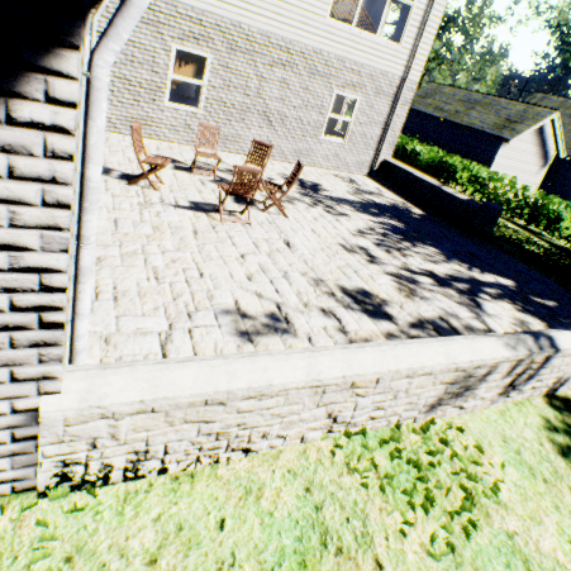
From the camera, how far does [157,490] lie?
10.1 feet

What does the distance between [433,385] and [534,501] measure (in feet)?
4.20

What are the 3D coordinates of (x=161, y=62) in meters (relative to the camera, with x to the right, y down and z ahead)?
(-3.23, -5.84, 10.17)

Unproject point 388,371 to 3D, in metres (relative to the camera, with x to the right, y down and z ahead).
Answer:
(0.89, 0.73, 3.56)

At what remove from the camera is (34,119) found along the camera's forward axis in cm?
167

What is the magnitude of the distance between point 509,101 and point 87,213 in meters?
29.8

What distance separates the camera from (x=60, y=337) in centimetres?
229

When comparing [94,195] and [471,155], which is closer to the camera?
[94,195]

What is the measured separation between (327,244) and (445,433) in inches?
167

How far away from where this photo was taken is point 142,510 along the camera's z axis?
9.58ft

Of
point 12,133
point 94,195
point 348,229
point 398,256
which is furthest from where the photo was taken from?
point 348,229

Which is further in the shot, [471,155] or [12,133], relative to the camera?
[471,155]

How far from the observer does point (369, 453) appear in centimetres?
377

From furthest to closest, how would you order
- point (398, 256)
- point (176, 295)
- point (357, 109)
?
point (357, 109)
point (398, 256)
point (176, 295)

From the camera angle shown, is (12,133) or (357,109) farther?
(357,109)

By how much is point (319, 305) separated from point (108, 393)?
3.51 metres

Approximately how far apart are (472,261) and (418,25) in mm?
8308

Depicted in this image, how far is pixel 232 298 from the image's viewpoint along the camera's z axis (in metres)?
5.32

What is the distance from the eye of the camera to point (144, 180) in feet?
26.9

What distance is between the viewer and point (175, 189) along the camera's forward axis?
27.0 feet

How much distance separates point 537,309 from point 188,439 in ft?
23.6

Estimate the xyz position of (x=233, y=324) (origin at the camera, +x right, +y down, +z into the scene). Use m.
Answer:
(-0.60, 0.44, 4.85)

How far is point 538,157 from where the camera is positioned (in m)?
24.7
